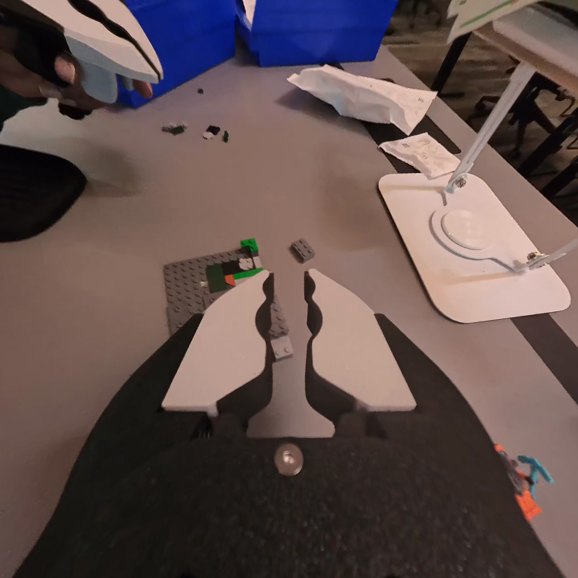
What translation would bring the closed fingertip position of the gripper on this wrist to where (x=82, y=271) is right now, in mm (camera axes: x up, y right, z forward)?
(9, -207, 99)

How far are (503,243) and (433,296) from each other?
13.6 cm

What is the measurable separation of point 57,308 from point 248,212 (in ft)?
0.694

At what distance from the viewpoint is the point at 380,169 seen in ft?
1.178

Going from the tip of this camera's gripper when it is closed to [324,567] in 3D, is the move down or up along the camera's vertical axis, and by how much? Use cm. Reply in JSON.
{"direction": "down", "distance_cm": 5.1}

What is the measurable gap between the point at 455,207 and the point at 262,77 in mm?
426

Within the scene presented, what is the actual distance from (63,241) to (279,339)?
25.4 cm

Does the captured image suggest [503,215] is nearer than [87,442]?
No

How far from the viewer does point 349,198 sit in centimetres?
32.4

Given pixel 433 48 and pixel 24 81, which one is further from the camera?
pixel 433 48

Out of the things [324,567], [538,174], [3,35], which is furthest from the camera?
[538,174]

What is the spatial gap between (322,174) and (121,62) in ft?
0.779

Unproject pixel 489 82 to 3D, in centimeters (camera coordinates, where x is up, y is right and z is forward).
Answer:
(190.3, 184.7, 223.6)

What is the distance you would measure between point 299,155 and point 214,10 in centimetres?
30.6

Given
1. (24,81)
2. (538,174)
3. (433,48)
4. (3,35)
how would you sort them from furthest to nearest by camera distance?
1. (433,48)
2. (538,174)
3. (24,81)
4. (3,35)

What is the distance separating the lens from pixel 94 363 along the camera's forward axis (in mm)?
204

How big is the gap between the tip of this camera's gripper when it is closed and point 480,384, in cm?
21.2

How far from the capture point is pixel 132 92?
362 mm

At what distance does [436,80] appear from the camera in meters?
1.934

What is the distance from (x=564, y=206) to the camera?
57.44 inches

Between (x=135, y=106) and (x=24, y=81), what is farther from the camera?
(x=135, y=106)

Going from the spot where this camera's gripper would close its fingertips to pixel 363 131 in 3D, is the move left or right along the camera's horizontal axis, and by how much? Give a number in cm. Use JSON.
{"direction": "right", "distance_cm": 12.4}

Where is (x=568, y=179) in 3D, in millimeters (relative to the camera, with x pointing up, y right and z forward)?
(610, 1562, 1355)

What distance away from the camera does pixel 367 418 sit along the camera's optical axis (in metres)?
0.062

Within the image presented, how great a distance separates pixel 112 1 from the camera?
18.5 cm

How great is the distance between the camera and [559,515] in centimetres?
17.9

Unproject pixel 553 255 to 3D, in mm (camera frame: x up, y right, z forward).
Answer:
(34, 268, 245)
